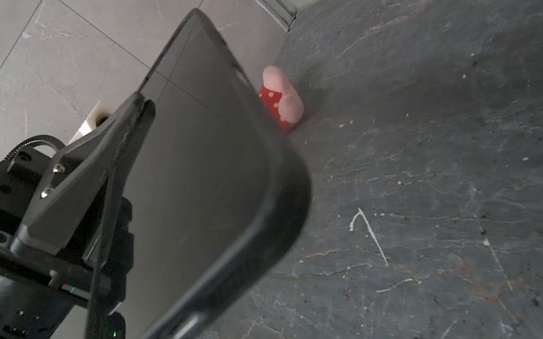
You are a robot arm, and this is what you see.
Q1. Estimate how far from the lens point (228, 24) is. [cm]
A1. 75.0

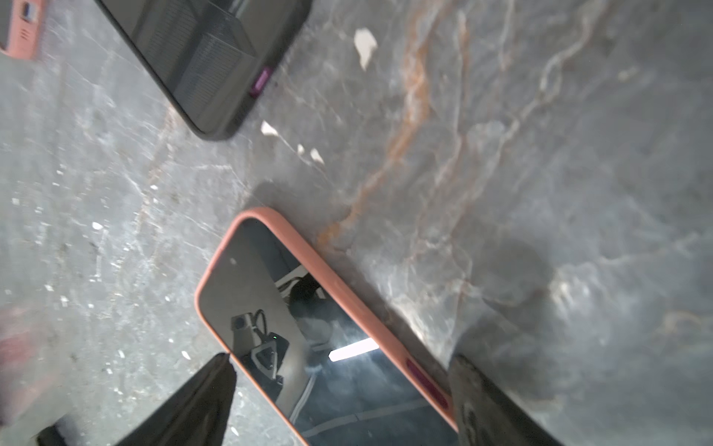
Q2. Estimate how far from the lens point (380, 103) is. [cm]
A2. 8.7

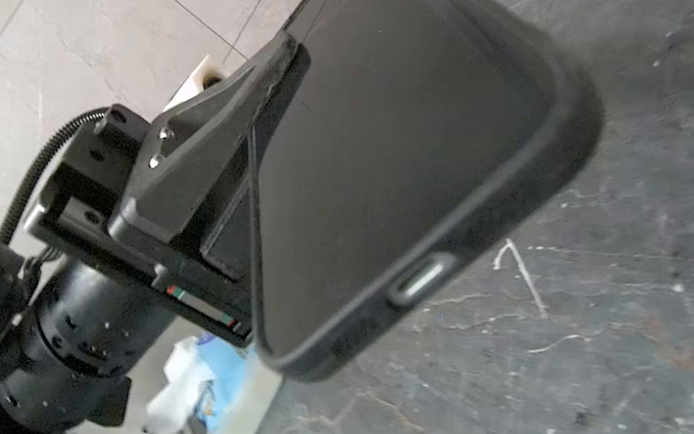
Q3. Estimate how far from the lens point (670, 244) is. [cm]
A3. 32.6

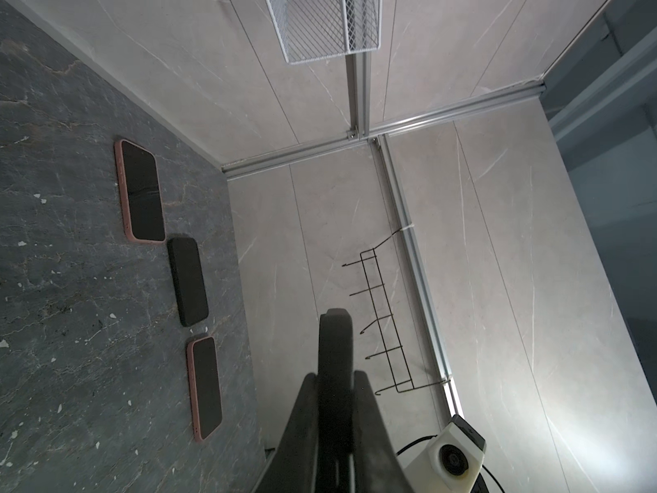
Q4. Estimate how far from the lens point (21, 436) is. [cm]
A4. 25.7

